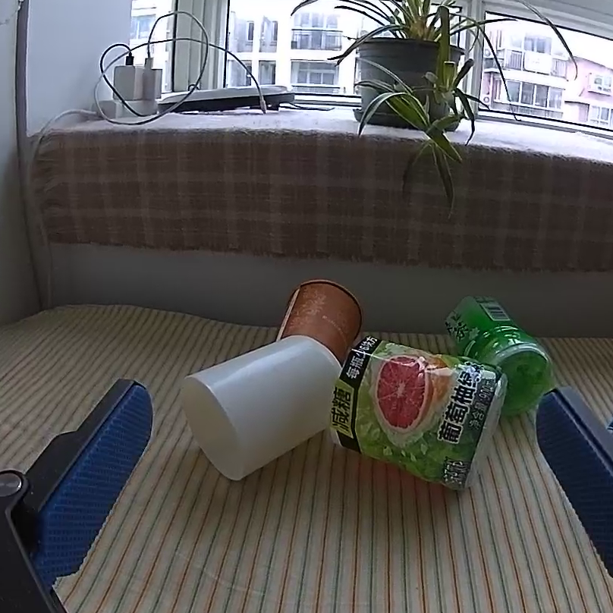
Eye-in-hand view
Operator: would the white cup be more than 3 cm across
Write 1 for yes and 0 for no.
Robot: 1
Operator: Please tell me the depth of the striped cloth at pixel (218, 598) as seen from the camera. (Unit: centimeters)
Robot: 18.7 cm
Operator: Next, the distance between the striped cloth at pixel (218, 598) and the white cup at pixel (252, 407). (Unit: centimeters)
Robot: 11.4 cm
